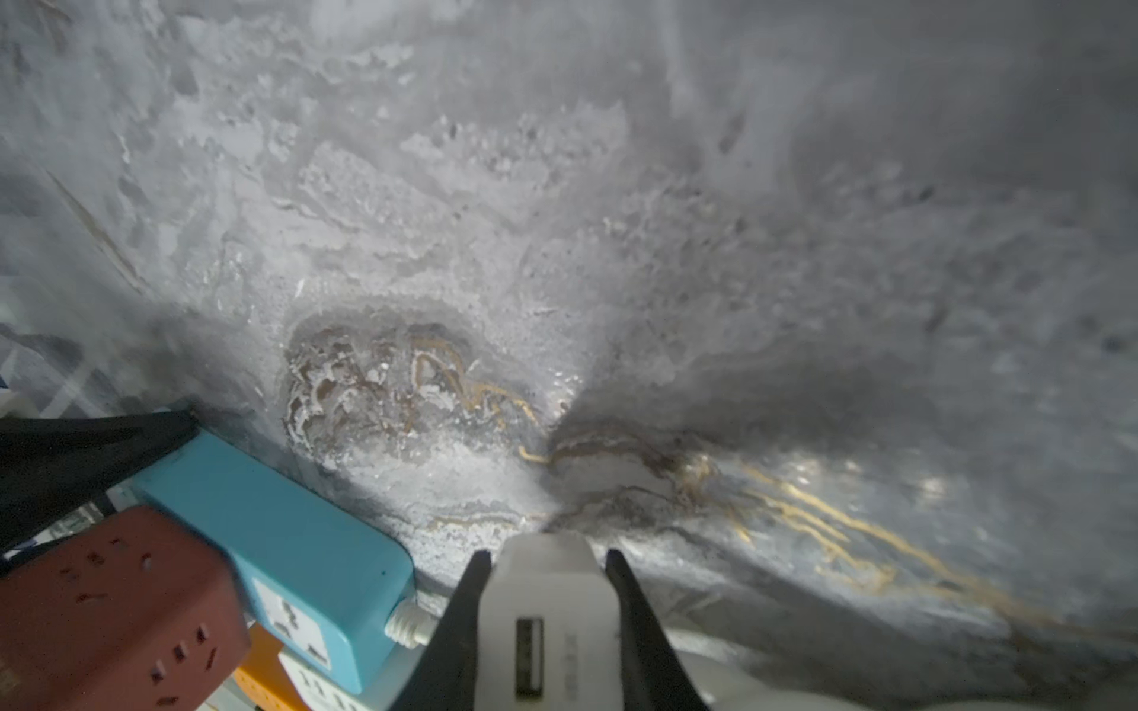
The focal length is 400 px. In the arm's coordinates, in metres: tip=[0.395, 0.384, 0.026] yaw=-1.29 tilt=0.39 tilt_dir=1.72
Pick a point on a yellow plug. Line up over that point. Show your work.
Yellow plug: pixel (262, 679)
Spot straight below the gripper: (580, 523)
Gap right in the picture ~ -0.176 m
Gap up in the picture ~ -0.164 m
Picture right, in the arm's axes = (cos(yaw), sin(yaw)) = (cos(-1.29), sin(-1.29)) = (0.277, -0.961)
Picture up, in the arm's axes = (-sin(yaw), cos(yaw)) = (0.961, 0.277)
Move = gap right * picture right + gap up * picture up = -0.176 * (0.277, -0.961) + (-0.164) * (0.961, 0.277) = (-0.206, 0.124) m
Goal = tip + move = (0.395, 0.384) + (-0.206, 0.124) = (0.189, 0.508) m
Distance to move = sqrt((-0.206)**2 + 0.124**2) = 0.240 m
Lined up to begin with (within 0.02 m)? 0.240 >= 0.02, so no
